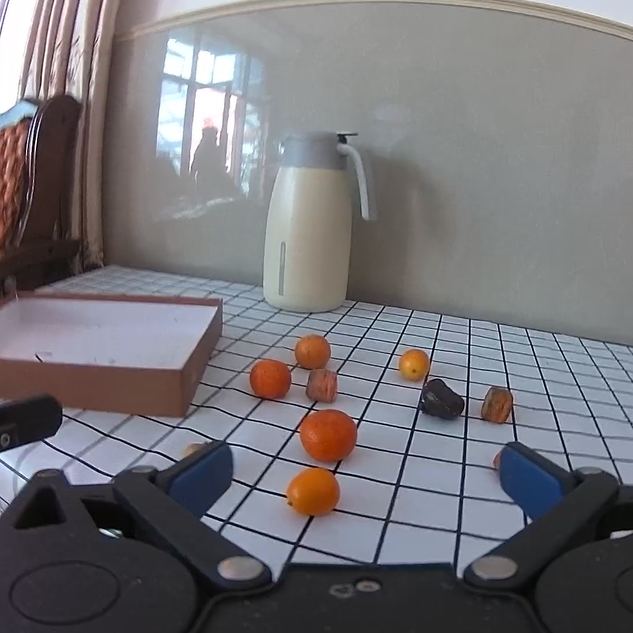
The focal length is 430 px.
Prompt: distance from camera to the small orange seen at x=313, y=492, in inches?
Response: 10.2 in.

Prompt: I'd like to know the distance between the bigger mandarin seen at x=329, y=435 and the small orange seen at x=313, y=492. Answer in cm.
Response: 5.7 cm.

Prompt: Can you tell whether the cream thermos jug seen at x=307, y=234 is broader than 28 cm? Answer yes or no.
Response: No.

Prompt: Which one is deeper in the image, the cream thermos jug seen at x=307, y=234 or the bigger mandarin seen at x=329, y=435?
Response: The cream thermos jug.

